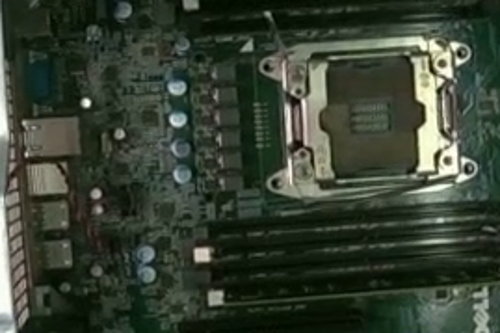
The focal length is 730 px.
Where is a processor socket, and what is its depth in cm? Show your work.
Pixel: (370, 125)
Edge pixels: (284, 123), (453, 112)
Apparent size = √((453 - 284)² + (123 - 112)²) = 169 px
Actual size ≈ 8.2 cm
Depth = focal length · actual size / apparent size = 730 · 8.2 / 169 = 35.4 cm
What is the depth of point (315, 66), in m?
0.348
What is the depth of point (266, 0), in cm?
34.7
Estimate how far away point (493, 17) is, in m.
0.352
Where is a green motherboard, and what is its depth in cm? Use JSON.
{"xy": [415, 253], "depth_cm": 35.2}
